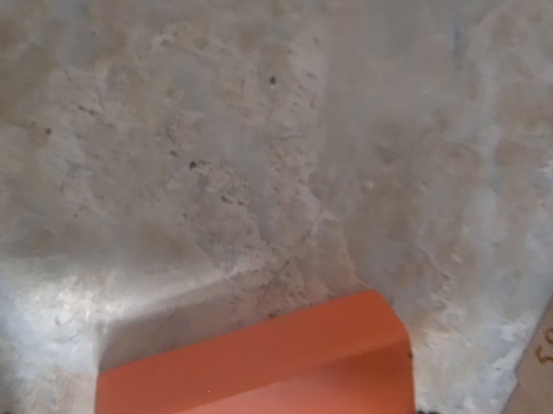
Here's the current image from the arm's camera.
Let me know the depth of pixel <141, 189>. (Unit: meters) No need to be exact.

0.09 m

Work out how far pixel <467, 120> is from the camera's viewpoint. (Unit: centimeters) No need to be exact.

10 cm

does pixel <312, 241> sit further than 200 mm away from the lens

nope

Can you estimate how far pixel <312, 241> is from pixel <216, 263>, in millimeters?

20 mm

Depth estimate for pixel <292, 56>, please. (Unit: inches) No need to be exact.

3 in

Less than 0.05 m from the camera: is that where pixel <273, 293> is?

nope

